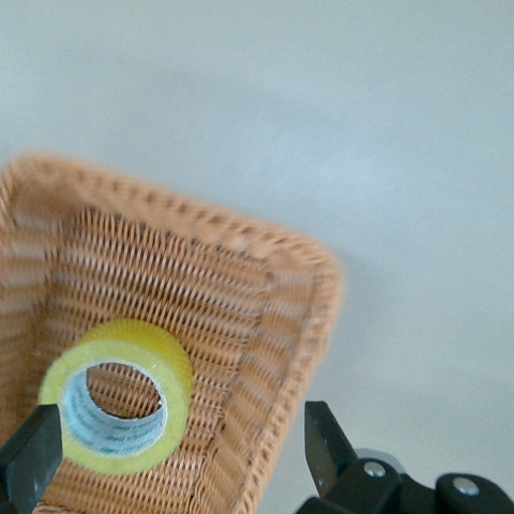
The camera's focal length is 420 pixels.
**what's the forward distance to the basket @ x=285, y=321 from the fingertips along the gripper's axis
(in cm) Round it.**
About 13cm.

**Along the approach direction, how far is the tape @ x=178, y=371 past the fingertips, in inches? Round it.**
5in in the pointing direction.

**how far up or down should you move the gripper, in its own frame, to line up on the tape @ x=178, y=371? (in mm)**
You'd move 40mm down.

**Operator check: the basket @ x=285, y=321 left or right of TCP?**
It's right for the basket @ x=285, y=321.

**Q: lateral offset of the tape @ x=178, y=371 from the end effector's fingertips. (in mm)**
About 12mm left, I think.

